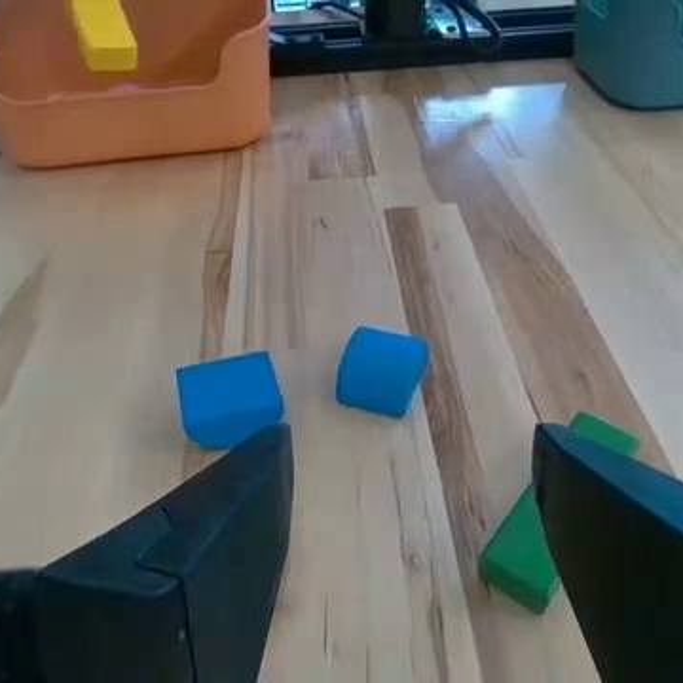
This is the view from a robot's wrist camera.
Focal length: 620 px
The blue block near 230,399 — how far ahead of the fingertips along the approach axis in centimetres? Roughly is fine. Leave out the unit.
12
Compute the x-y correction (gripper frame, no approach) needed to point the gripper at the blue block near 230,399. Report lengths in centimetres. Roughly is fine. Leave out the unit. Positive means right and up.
[-6, -5]
